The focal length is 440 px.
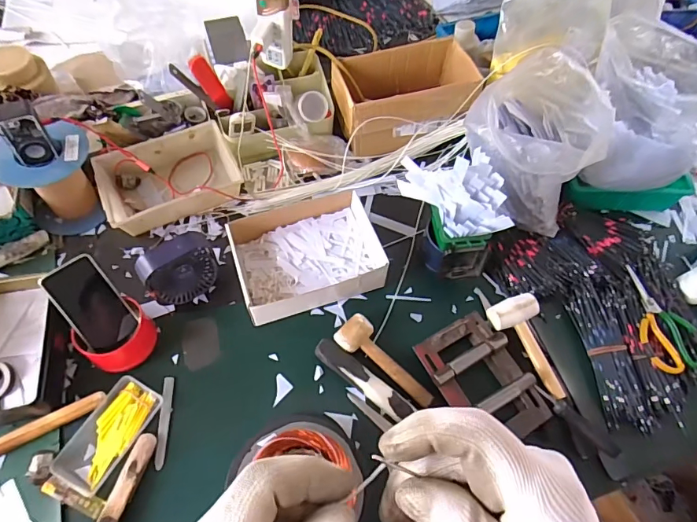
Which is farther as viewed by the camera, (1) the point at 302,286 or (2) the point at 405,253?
(2) the point at 405,253

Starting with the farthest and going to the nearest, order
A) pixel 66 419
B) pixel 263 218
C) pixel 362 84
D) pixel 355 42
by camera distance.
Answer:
pixel 355 42 → pixel 362 84 → pixel 263 218 → pixel 66 419

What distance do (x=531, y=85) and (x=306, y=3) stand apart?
733 millimetres

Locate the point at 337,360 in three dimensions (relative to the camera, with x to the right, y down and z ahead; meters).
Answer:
(-0.018, 0.158, 0.705)

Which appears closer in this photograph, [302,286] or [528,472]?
[528,472]

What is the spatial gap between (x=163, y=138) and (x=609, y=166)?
2.793 feet

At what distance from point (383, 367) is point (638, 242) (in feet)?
1.90

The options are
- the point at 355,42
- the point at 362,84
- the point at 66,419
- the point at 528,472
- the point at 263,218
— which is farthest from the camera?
the point at 355,42

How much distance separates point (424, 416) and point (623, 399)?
2.159ft

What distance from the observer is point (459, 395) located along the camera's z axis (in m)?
0.69

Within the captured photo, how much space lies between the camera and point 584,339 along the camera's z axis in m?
0.76

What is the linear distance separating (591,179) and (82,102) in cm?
102.8

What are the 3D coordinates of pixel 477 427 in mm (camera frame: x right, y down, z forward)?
(56, 72, 191)

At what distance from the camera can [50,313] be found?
681 mm

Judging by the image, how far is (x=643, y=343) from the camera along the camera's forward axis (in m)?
0.74

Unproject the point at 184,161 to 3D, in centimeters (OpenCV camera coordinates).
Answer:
(-33.5, -20.3, 90.7)

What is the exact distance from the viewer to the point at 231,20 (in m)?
0.95

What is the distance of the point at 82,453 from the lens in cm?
64.3

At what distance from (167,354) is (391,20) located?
102.1 cm

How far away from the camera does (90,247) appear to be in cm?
82.3

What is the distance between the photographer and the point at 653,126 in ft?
2.37

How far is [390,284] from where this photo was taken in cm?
81.2

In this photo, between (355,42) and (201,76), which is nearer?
(201,76)
